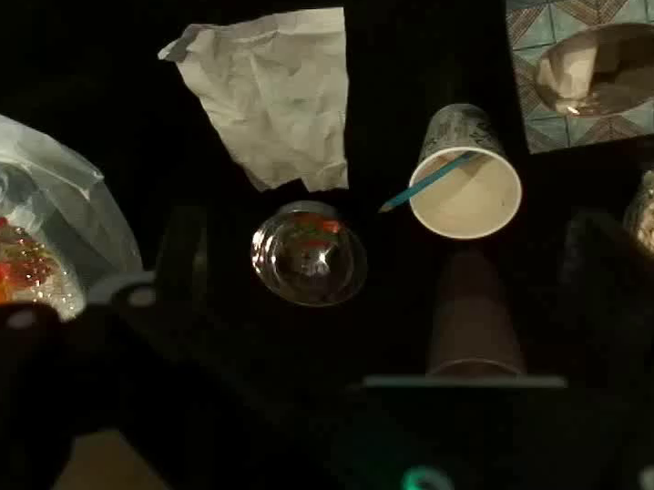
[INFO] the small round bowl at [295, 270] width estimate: 11.2 centimeters.
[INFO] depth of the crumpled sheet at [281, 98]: 64.8 centimeters.
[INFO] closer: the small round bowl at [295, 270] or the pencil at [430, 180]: The pencil.
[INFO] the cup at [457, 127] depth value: 56.9 centimeters.
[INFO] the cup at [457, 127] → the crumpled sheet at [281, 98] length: 17.0 centimeters.
